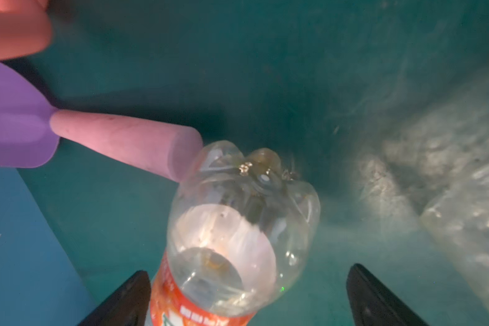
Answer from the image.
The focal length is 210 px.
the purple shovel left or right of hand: Left
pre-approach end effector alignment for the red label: 1.2 inches to the left / 0.2 inches down
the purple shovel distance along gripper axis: 3.5 inches
